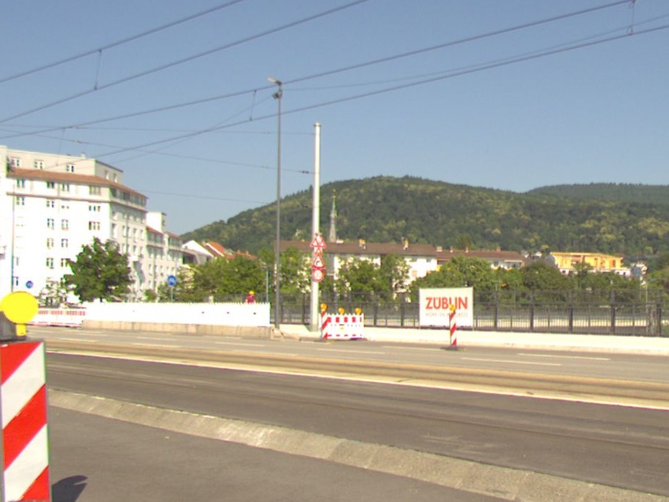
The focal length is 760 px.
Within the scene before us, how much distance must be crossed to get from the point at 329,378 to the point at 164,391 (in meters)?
2.50

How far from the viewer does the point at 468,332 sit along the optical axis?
34.7m

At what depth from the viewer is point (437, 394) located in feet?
31.5

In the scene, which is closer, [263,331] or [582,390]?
[582,390]

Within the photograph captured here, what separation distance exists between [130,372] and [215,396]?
15.3 feet

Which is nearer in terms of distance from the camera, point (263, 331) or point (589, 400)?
point (589, 400)

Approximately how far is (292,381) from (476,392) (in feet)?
10.4

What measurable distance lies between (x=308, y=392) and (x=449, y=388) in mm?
1942

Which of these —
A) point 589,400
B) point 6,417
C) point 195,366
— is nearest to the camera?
point 589,400

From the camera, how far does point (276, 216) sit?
127 ft

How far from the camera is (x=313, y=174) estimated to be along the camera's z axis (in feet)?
120

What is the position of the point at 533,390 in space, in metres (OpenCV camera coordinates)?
(2.77, 1.88, 10.16)

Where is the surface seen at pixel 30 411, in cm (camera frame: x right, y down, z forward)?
(-387, 203, 1046)

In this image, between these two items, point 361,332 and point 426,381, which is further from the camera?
point 361,332

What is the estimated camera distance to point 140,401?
987 centimetres

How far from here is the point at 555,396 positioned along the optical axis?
946 centimetres

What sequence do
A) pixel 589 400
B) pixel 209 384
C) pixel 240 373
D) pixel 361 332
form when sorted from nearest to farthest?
pixel 589 400 < pixel 209 384 < pixel 240 373 < pixel 361 332

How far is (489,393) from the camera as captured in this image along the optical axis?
9855 millimetres

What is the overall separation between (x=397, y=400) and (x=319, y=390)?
1.54m

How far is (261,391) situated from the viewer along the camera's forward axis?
1066 cm

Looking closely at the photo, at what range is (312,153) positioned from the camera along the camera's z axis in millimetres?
36352

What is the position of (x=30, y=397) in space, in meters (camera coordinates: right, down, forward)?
(-4.19, 2.01, 11.33)

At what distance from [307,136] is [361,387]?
26.4 metres
